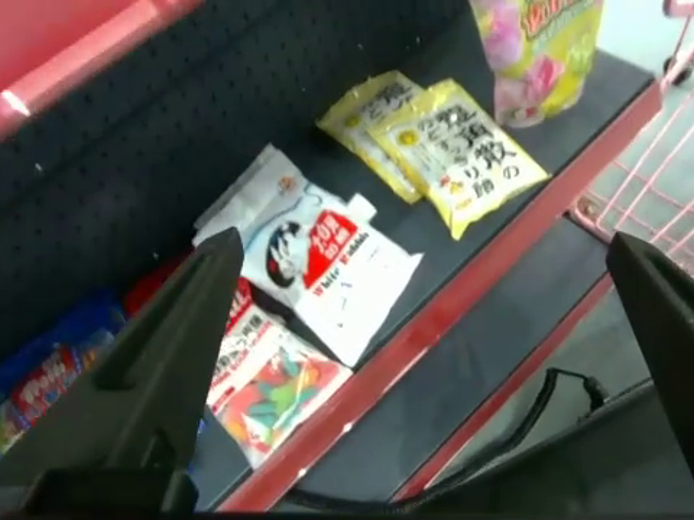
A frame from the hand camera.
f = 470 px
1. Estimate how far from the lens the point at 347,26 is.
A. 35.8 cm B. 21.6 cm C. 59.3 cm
C. 59.3 cm
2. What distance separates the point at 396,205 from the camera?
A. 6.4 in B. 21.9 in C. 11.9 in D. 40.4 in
B. 21.9 in
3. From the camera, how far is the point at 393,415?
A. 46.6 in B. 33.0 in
B. 33.0 in
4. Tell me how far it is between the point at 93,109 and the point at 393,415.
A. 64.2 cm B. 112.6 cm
A. 64.2 cm
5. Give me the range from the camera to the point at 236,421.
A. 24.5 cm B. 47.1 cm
B. 47.1 cm
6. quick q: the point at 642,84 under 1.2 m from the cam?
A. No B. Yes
B. Yes
